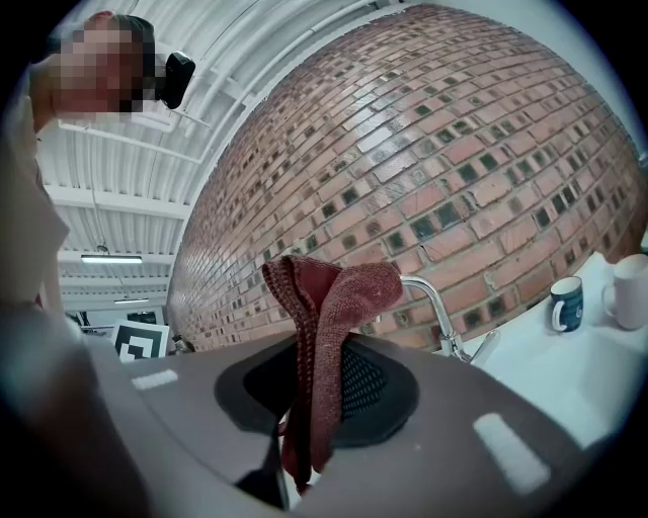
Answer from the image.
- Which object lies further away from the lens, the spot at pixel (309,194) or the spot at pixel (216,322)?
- The spot at pixel (216,322), I'd say.
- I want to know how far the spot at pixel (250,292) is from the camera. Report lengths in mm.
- 684 mm or so.
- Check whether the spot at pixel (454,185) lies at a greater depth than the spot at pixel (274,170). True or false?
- false
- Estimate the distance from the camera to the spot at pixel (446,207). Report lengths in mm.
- 294 mm or so.
